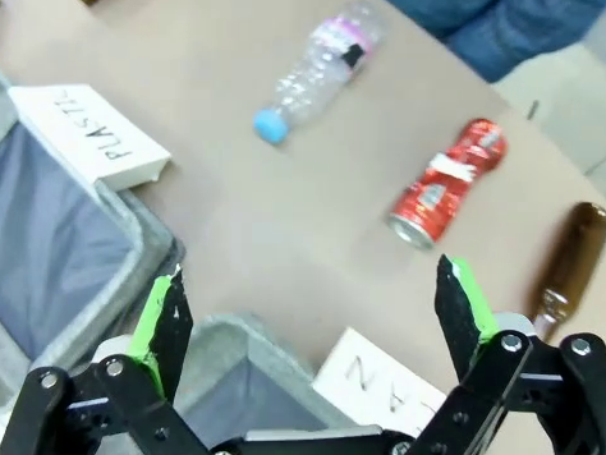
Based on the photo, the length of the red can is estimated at 5.4 inches.
